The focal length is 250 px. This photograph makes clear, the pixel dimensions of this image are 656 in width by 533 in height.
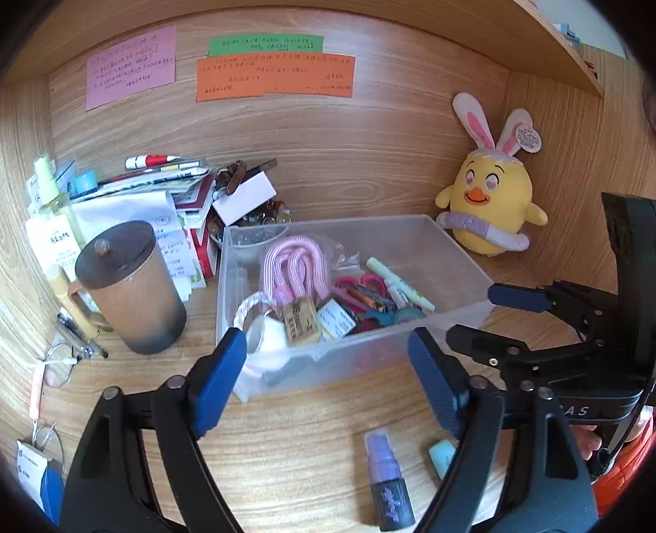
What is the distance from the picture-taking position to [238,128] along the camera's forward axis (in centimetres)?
28.3

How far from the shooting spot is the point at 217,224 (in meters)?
0.289

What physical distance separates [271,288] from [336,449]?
0.160m

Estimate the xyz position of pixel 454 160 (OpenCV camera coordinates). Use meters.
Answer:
(0.236, -0.196, 0.397)

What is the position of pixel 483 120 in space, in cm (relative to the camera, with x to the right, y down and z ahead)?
(26.1, -24.3, 31.0)

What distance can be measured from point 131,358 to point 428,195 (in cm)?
52.2

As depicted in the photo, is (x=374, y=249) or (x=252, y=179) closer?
(x=252, y=179)

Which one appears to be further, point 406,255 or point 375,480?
point 406,255

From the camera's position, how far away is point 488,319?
0.277 m

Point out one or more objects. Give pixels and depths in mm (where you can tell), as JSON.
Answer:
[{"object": "yellow plush chick", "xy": [491, 196], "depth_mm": 311}, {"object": "purple spray bottle", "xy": [385, 480]}, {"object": "clear plastic bin", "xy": [459, 262]}, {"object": "brown lidded mug", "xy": [131, 287], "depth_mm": 157}, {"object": "pink rope", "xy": [294, 262]}]

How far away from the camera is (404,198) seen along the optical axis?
0.426 m

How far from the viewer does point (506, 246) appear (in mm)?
299

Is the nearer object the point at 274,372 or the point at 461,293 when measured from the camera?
the point at 274,372

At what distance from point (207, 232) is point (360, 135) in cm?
25.2

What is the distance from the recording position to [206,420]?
0.062 meters

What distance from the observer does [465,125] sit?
33.4cm

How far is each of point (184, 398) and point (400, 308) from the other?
9.46 inches

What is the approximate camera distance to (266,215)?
31.6 centimetres
